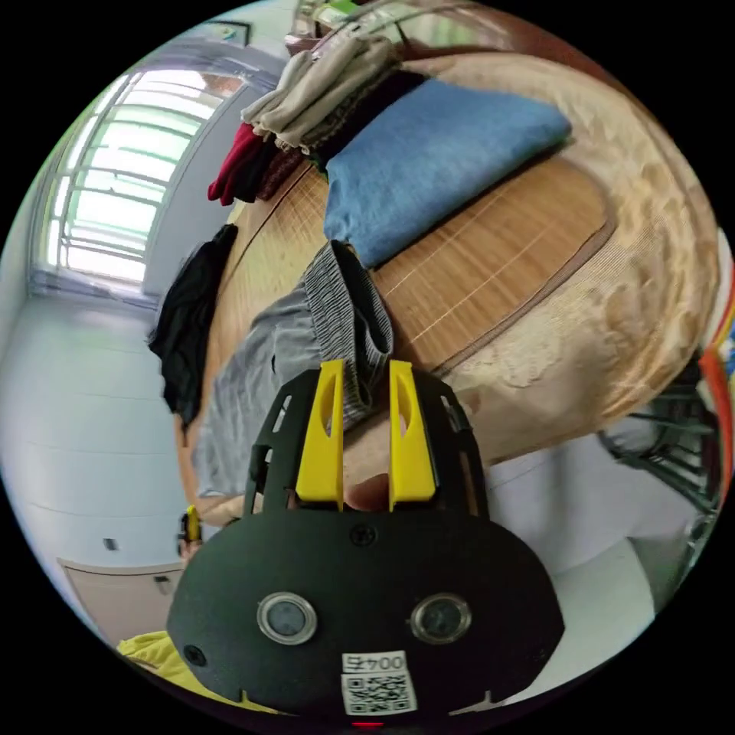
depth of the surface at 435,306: 0.185 m
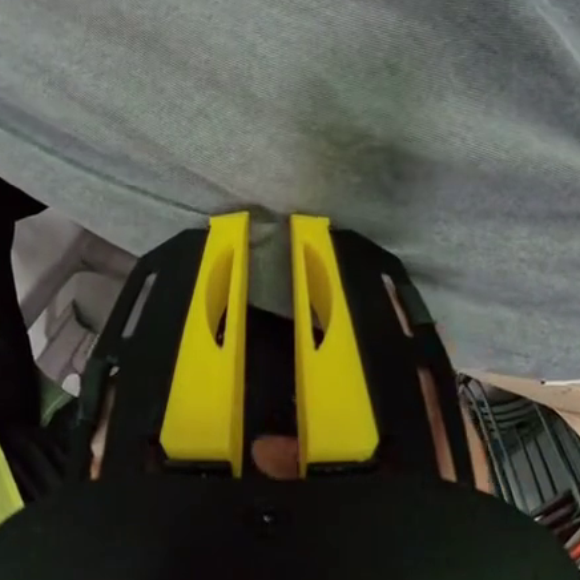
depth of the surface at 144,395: 0.070 m
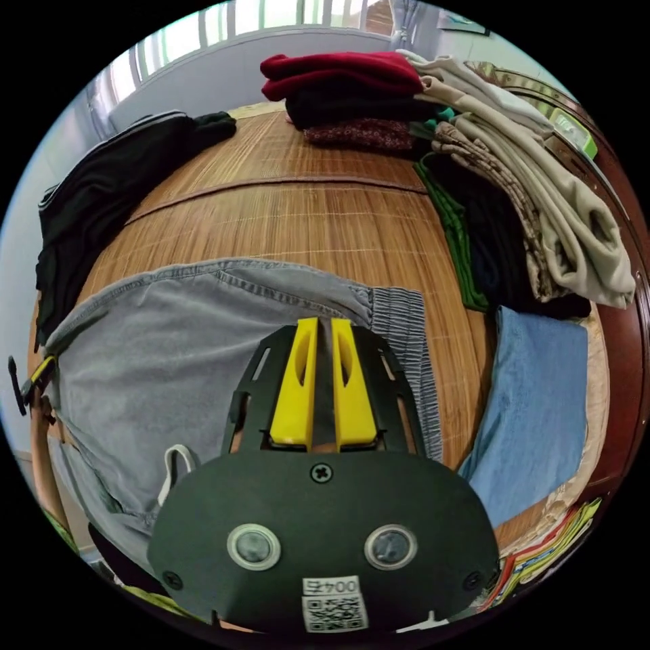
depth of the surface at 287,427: 0.062 m
